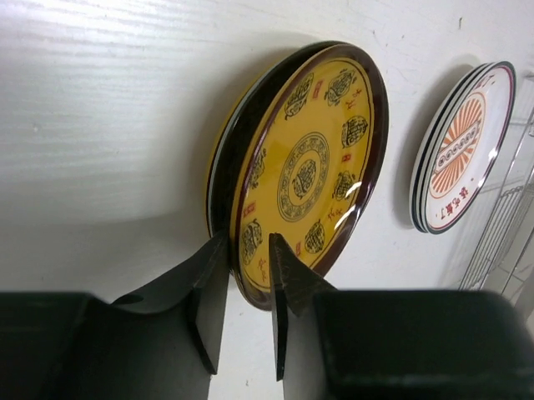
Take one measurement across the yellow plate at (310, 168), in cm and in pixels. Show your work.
Physical span ≈ 14.4 cm
Edge pixels: (251, 303), (361, 50)
Span in the image = sqrt((361 - 251)^2 + (303 - 50)^2) = 276 px
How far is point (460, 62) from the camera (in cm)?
30.8
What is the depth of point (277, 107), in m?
0.138
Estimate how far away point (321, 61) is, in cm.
15.3
